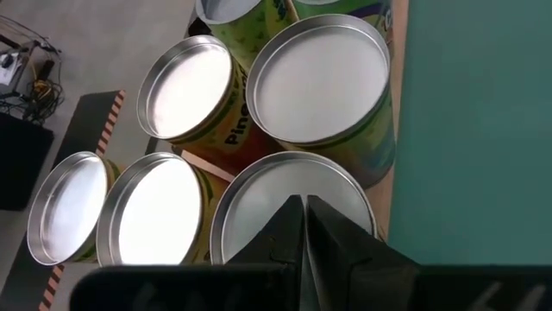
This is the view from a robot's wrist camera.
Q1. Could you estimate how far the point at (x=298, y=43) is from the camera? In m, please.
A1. Roughly 0.129m from the viewpoint.

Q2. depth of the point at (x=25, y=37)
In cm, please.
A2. About 263.6cm.

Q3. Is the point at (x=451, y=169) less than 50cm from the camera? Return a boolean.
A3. True

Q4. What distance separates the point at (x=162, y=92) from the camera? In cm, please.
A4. Somewhere near 15.9cm.

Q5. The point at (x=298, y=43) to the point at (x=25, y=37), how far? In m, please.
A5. The distance is about 3.649m.

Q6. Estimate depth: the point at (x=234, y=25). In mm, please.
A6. 162mm or so.

